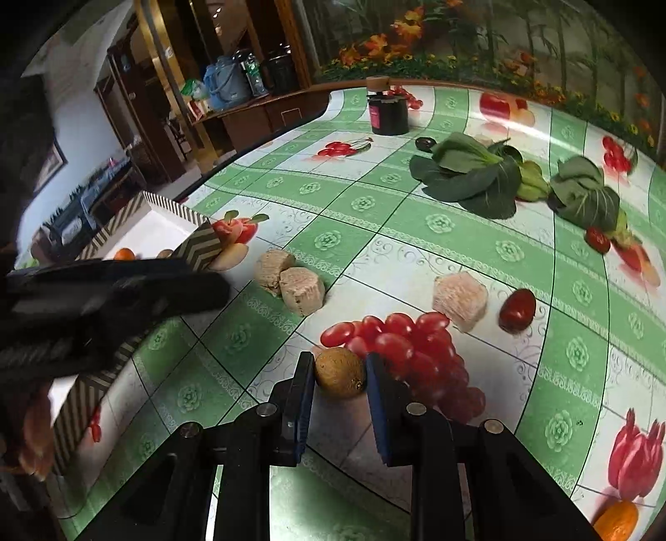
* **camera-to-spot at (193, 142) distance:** 66.8 in
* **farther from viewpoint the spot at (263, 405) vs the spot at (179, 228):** the spot at (179, 228)
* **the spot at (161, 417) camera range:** 5.1 in
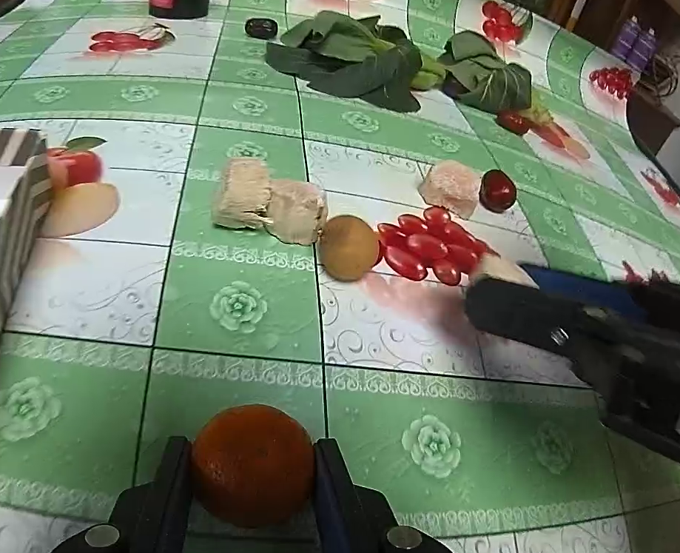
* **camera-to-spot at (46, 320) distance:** 5.3 in
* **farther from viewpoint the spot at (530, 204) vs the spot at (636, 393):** the spot at (530, 204)
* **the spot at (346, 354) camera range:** 6.4 in
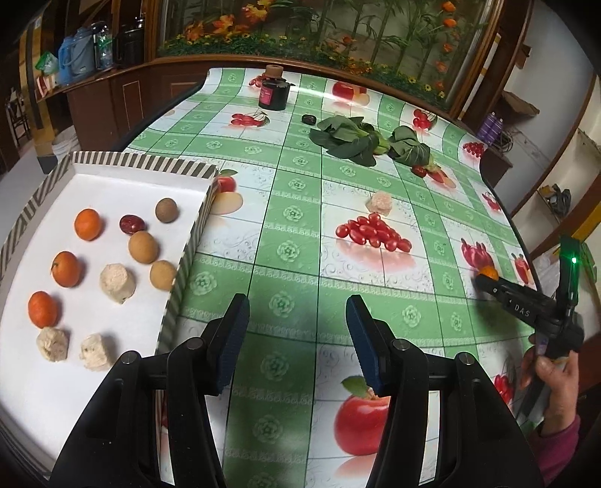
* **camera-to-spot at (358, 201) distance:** 11.0 in
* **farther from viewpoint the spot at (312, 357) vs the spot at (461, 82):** the spot at (461, 82)
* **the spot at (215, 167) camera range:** 8.2 in
